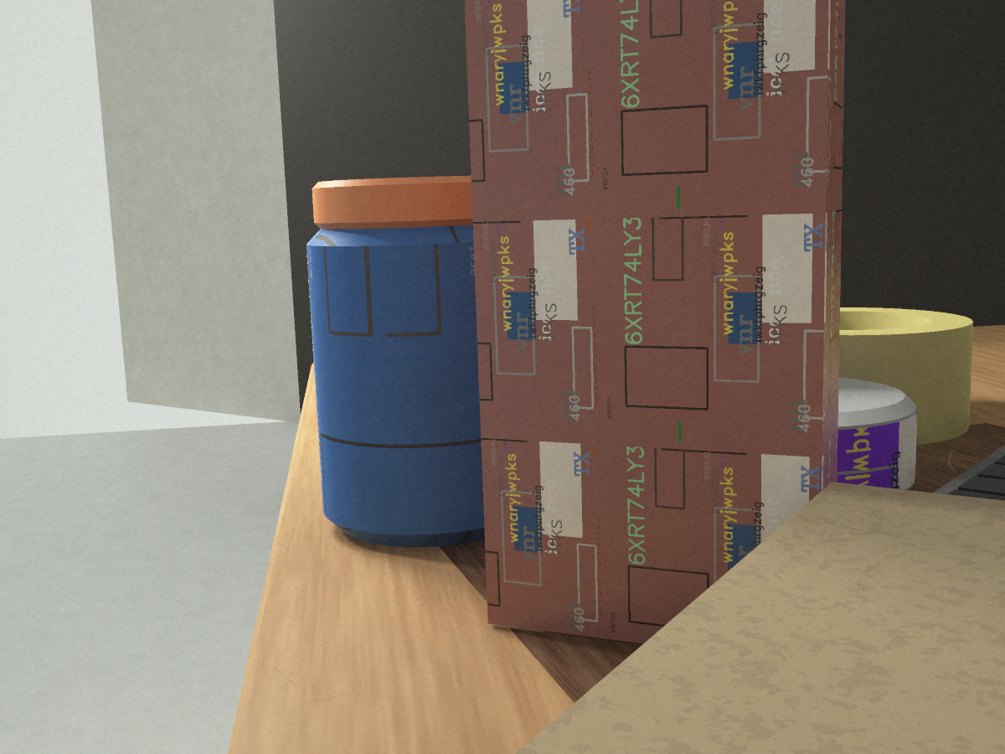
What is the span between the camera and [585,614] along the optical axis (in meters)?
0.269

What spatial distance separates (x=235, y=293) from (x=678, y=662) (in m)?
4.849

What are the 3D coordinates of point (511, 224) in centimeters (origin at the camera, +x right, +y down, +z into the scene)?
(0.2, -3.6, 25.9)

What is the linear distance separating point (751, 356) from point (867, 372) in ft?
0.756

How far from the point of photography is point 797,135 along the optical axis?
23.1 centimetres

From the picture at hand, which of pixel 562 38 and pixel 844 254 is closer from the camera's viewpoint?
pixel 562 38

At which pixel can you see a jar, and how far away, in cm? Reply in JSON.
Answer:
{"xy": [397, 359], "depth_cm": 33.0}

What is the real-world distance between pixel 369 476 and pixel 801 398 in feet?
0.490

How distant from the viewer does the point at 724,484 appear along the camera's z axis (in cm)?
25.0

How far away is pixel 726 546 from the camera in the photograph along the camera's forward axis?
0.827ft

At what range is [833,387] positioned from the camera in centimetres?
26.0

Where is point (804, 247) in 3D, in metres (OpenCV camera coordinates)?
(0.065, -0.028, 0.234)

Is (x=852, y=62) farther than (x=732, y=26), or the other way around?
(x=852, y=62)

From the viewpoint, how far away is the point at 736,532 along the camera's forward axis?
250 mm

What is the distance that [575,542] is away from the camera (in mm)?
266

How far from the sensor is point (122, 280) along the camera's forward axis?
5265 mm

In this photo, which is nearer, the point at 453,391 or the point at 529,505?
the point at 529,505

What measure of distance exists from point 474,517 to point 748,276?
0.137m
